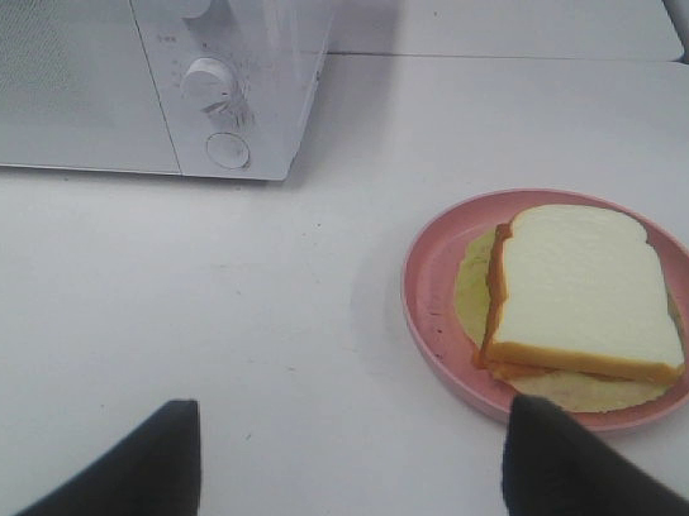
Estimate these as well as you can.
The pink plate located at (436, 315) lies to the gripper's right.
